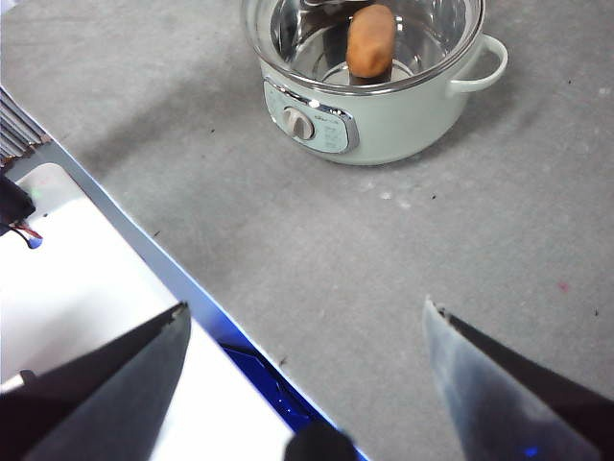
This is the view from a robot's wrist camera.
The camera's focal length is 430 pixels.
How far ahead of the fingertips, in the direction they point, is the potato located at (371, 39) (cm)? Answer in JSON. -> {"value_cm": 40}
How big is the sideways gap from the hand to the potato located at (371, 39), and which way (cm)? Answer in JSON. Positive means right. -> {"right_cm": 6}
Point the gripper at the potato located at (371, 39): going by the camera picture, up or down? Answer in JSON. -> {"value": "up"}
